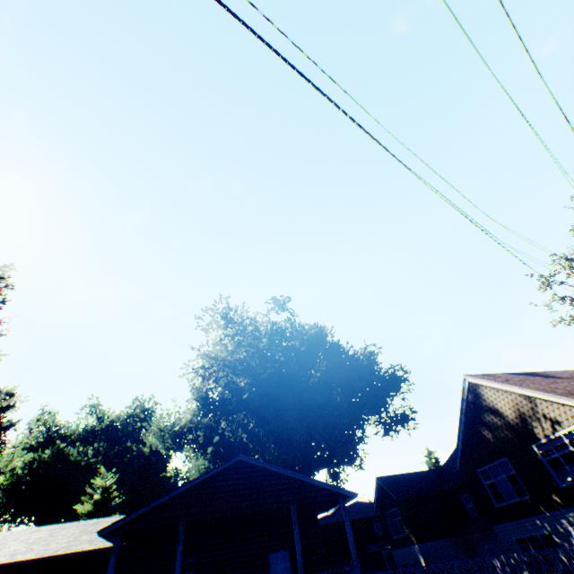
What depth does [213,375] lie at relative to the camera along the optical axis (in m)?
27.8

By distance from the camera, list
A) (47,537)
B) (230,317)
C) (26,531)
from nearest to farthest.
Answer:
1. (47,537)
2. (26,531)
3. (230,317)

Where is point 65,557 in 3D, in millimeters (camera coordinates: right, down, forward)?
(-11127, 13610, 14445)

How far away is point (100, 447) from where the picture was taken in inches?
2089

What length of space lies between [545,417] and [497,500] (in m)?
13.1

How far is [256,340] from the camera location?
118 feet

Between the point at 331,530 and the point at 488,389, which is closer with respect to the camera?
the point at 488,389

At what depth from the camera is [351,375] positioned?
3712 centimetres

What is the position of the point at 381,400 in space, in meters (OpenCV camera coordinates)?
(11.76, 14.10, 35.66)

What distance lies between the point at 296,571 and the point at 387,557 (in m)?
22.2

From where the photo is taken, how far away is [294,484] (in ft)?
46.8

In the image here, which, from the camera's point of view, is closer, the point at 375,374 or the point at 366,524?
the point at 375,374

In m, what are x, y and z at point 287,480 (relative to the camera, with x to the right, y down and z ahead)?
(0.02, 9.66, 14.34)

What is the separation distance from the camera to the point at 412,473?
3152 cm

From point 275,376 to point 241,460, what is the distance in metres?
18.8

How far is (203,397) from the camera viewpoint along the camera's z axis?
29.9 meters

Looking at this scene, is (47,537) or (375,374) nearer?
(47,537)

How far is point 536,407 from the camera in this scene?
1620 centimetres

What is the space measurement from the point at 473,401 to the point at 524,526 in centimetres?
684

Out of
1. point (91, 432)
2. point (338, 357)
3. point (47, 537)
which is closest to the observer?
point (47, 537)

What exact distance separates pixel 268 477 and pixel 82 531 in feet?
40.6

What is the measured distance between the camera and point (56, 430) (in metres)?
54.8

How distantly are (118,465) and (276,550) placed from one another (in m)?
48.5
